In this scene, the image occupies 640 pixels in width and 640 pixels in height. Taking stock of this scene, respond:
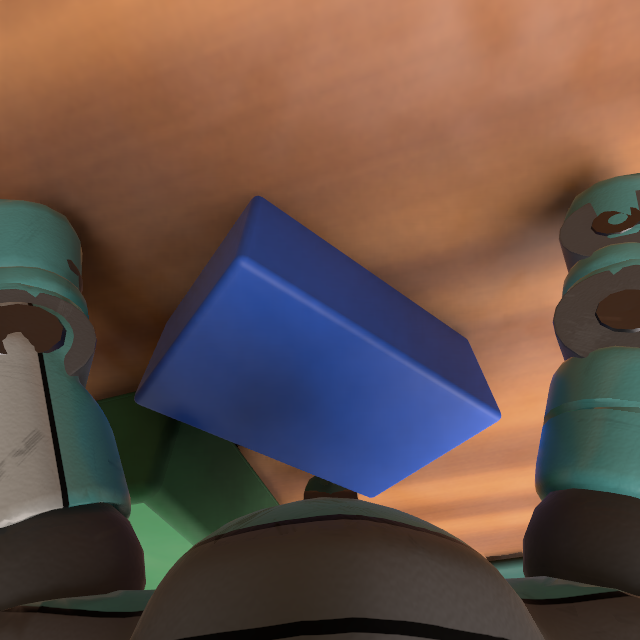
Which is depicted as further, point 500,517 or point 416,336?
point 500,517

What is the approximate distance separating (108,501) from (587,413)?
0.07 metres

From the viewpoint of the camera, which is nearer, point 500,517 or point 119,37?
point 119,37

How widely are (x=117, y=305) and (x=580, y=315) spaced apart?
0.12 metres

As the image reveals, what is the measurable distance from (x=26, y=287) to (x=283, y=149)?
0.205 feet

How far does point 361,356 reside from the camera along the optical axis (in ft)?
0.32

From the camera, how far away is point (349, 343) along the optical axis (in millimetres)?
94

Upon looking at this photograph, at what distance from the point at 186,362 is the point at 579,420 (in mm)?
79

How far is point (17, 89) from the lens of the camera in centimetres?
9.1

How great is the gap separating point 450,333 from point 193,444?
0.09 meters

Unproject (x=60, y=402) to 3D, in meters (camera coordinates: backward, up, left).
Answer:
(-0.063, -0.013, 0.040)

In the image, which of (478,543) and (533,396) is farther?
(478,543)

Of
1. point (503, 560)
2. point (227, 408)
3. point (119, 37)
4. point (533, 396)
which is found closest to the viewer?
point (119, 37)

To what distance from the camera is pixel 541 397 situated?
6.25 inches

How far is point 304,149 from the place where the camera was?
0.327 ft

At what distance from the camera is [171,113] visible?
0.09 metres

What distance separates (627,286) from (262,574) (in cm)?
7.6

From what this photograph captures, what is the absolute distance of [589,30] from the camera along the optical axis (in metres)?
0.09

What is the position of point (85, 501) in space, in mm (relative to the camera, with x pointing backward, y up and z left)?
(-56, -25, 32)

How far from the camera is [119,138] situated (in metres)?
0.10

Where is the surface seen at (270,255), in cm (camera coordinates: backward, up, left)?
(-8.7, 1.4, 1.1)

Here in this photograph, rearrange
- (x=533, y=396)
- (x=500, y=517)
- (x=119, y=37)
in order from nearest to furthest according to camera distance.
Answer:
(x=119, y=37)
(x=533, y=396)
(x=500, y=517)

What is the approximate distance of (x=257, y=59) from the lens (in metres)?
0.09
